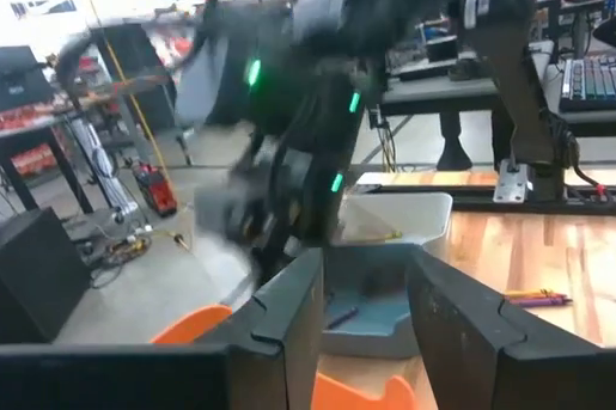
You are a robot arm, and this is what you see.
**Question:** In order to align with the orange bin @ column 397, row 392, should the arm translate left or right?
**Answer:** right

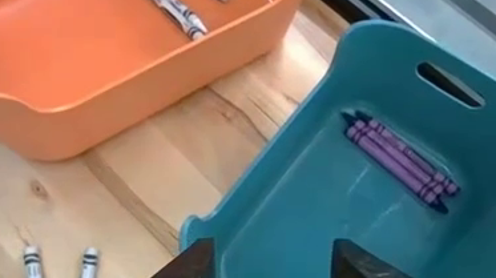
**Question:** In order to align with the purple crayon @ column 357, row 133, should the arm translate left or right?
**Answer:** right

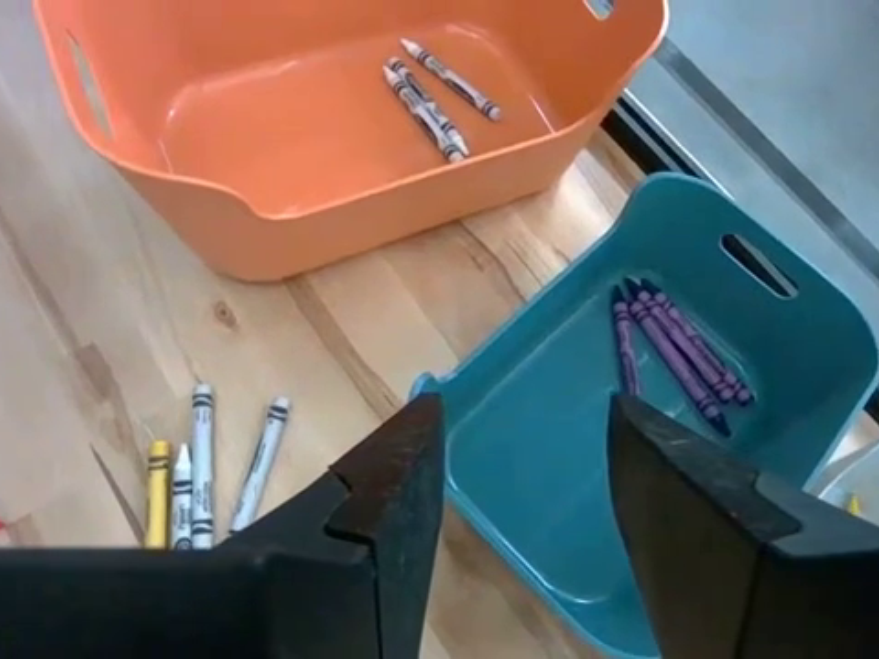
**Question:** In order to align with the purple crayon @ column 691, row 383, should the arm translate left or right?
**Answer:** right

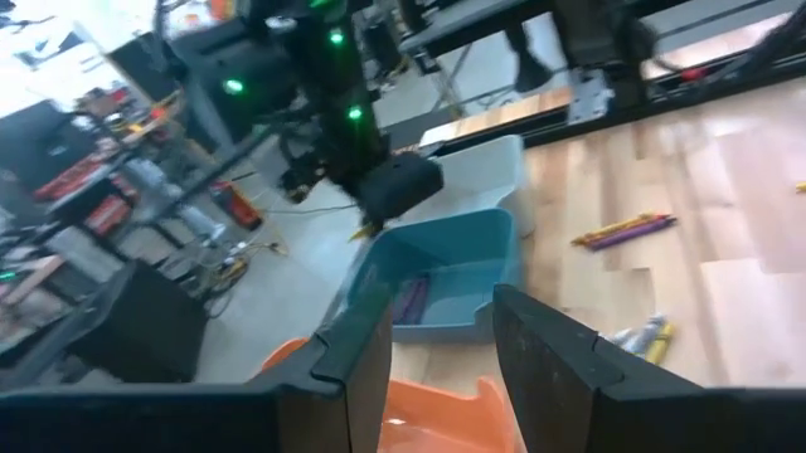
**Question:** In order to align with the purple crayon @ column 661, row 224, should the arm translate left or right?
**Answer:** right

